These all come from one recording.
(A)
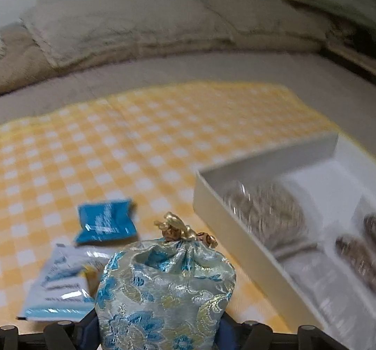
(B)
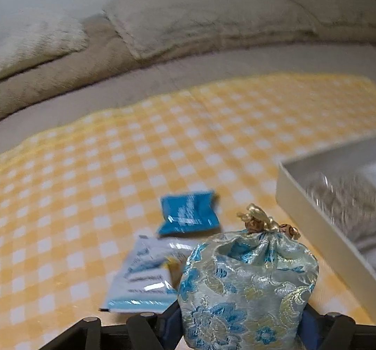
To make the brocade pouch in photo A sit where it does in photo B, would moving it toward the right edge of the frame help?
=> yes
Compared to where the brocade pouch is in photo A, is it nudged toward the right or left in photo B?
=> right
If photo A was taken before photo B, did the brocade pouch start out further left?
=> yes
